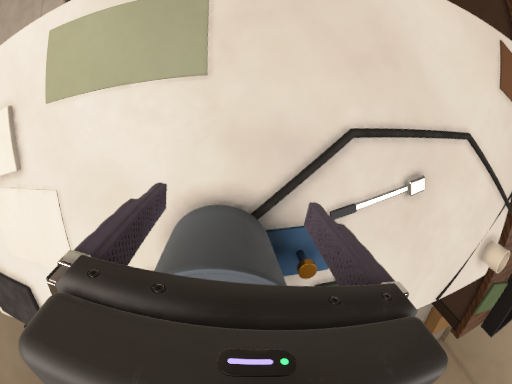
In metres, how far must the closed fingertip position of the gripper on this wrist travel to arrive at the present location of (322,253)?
0.09

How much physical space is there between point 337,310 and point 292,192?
34.2 cm

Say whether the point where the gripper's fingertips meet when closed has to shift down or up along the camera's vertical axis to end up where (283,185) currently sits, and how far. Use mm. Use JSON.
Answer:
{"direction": "up", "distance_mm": 23}

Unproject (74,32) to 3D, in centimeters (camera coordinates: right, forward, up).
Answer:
(-33.9, 27.1, 29.8)

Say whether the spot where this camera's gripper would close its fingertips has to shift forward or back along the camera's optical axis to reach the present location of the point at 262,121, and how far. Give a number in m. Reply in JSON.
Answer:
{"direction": "forward", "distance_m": 0.156}

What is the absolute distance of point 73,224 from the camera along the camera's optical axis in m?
0.39

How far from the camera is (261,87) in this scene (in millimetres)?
346

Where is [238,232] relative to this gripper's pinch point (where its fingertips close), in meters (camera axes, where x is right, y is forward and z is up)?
(-0.007, 0.096, -0.041)

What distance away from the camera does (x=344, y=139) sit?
0.37 metres

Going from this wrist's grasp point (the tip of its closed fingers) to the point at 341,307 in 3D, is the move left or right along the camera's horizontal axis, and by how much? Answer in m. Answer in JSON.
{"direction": "right", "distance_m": 0.045}

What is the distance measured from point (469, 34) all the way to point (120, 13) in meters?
0.78

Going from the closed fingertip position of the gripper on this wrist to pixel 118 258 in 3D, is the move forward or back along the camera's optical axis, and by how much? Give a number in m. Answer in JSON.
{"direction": "back", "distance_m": 0.104}

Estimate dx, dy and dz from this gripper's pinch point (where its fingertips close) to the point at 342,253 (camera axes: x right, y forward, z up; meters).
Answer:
(0.071, -0.070, -0.027)

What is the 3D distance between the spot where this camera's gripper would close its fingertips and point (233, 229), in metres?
0.11

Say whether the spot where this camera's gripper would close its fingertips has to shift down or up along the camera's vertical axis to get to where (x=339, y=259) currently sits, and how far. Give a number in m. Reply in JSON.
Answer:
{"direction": "down", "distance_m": 0.031}

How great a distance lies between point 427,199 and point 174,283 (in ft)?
1.83

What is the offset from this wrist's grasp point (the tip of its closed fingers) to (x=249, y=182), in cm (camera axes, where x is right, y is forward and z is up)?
(0.5, 18.6, 2.8)

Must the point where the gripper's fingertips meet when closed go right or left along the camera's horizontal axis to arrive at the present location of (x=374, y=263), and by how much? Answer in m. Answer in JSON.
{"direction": "right", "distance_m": 0.085}

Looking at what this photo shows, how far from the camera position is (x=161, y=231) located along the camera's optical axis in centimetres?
41.0

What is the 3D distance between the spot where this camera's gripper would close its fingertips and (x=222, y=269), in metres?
0.06
